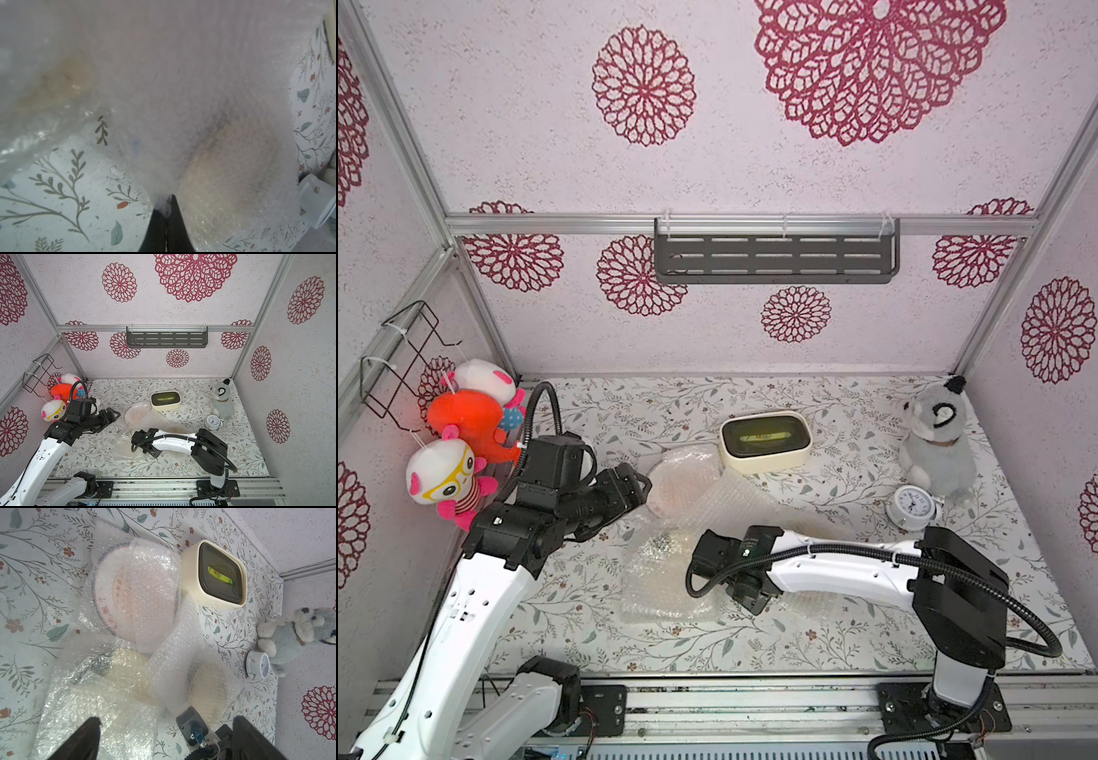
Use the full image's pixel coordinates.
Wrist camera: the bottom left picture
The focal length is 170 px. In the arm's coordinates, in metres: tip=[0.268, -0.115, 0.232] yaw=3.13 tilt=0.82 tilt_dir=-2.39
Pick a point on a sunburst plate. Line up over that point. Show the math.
Sunburst plate: pixel (132, 594)
Where the gripper would land: (86, 671)
Error right in the image ≈ 0.073 m
Error up in the image ≈ 0.119 m
Image right, in the arm's axes = (cos(yaw), sin(yaw)) = (cos(3.13), sin(3.13)) = (-1.000, 0.012)
Image up, in the arm's axes = (-sin(yaw), cos(yaw)) = (-0.012, -1.000)
Move = error right × image right + error up × image up = 0.073 × (-1.000, 0.012) + 0.119 × (-0.012, -1.000) = (-0.074, -0.118) m
Goal = tip + move = (0.268, -0.115) + (-0.074, -0.118) = (0.194, -0.233) m
Length of the move = √((-0.074)² + (-0.118)²) = 0.139 m
Lined up before moving (within 0.02 m)? 0.139 ≥ 0.02, so no
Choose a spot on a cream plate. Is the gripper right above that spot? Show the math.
Cream plate: pixel (205, 686)
Where the gripper would land: (86, 671)
Error right in the image ≈ 0.276 m
Error up in the image ≈ -0.065 m
Image right, in the arm's axes = (cos(yaw), sin(yaw)) = (cos(3.13), sin(3.13)) = (-1.000, 0.012)
Image up, in the arm's axes = (-sin(yaw), cos(yaw)) = (-0.012, -1.000)
Move = error right × image right + error up × image up = 0.276 × (-1.000, 0.012) + (-0.065) × (-0.012, -1.000) = (-0.275, 0.068) m
Goal = tip + move = (0.268, -0.115) + (-0.275, 0.068) = (-0.007, -0.047) m
Length of the move = √((-0.275)² + 0.068²) = 0.283 m
Lined up (within 0.02 m)? 0.283 ≥ 0.02, so no
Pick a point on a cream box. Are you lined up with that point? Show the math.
Cream box: pixel (219, 576)
Where the gripper would land: (86, 671)
Error right in the image ≈ 0.281 m
Error up in the image ≈ 0.185 m
Image right, in the arm's axes = (cos(yaw), sin(yaw)) = (cos(3.13), sin(3.13)) = (-1.000, 0.012)
Image up, in the arm's axes = (-sin(yaw), cos(yaw)) = (-0.012, -1.000)
Move = error right × image right + error up × image up = 0.281 × (-1.000, 0.012) + 0.185 × (-0.012, -1.000) = (-0.283, -0.182) m
Goal = tip + move = (0.268, -0.115) + (-0.283, -0.182) = (-0.015, -0.297) m
Length of the move = √((-0.283)² + (-0.182)²) = 0.336 m
Lined up (within 0.02 m)? 0.336 ≥ 0.02, so no
